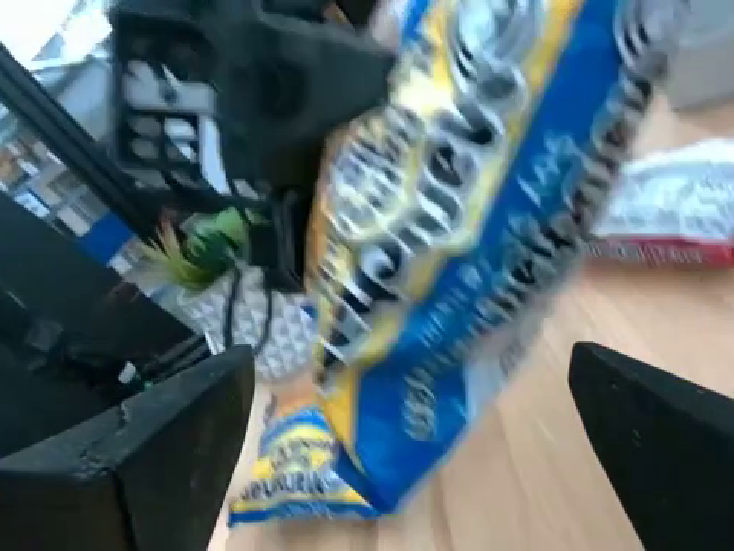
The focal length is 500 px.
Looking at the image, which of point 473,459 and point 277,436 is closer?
point 473,459

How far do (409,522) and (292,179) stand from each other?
0.691 feet

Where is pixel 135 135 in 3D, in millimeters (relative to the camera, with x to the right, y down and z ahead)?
(-87, -52, 183)

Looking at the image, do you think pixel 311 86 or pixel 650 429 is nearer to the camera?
pixel 650 429

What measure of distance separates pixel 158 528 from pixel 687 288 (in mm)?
310

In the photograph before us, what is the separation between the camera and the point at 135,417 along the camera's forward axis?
0.070 m

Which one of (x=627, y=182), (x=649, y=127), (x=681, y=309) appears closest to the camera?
(x=681, y=309)

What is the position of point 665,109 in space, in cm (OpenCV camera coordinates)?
(27.1, -15.0, 44.8)

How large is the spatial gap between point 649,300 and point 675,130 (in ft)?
0.649

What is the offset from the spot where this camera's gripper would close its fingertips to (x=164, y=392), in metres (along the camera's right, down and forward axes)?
(-0.042, 0.000, -0.030)

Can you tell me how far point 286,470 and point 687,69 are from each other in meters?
0.432

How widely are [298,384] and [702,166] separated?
37.8 centimetres

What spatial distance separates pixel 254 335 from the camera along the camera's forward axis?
1.586 feet

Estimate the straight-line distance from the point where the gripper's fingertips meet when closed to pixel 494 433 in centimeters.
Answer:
21.4

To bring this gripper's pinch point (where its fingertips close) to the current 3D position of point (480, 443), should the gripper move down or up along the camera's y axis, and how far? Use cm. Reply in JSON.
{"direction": "down", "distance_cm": 8.2}

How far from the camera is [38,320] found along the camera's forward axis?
0.689 meters

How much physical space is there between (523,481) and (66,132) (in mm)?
563

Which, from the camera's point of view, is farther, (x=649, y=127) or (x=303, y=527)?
(x=649, y=127)

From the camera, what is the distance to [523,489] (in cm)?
25.8

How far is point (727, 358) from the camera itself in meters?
0.243

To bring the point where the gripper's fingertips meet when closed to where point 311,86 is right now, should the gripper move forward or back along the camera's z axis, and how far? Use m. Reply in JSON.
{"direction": "forward", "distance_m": 0.059}

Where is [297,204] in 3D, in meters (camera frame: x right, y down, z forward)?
(-0.031, -0.032, 0.222)

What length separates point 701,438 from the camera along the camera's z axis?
70 millimetres

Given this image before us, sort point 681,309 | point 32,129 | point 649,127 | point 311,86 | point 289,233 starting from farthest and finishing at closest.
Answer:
point 32,129 → point 649,127 → point 681,309 → point 289,233 → point 311,86

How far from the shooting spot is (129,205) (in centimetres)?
56.5

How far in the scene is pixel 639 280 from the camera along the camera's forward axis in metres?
0.316

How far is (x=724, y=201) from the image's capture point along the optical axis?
27.3 cm
